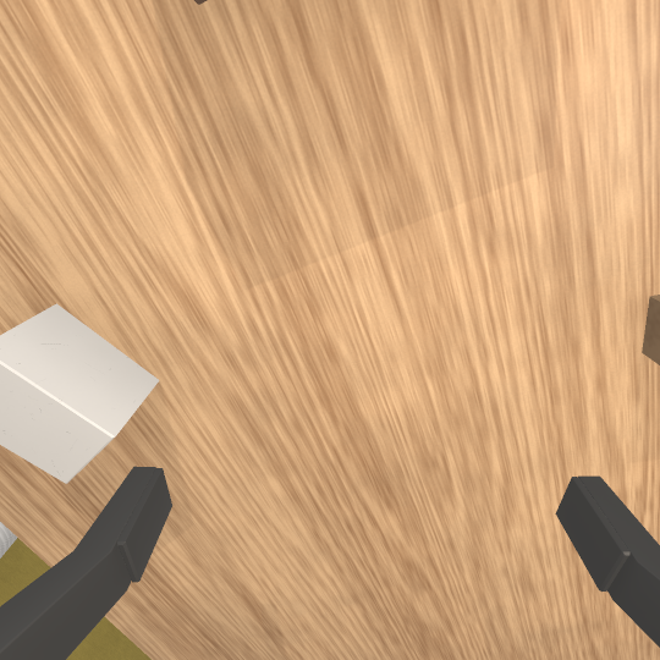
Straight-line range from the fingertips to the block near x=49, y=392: 4.2 inches.
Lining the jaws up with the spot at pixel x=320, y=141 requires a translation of 0.5 inches to the left and 3.3 inches up.
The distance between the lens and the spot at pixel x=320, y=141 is 4.8 inches.
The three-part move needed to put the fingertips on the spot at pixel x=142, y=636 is 5.5 inches to the left, 8.6 inches down and 2.4 inches forward.
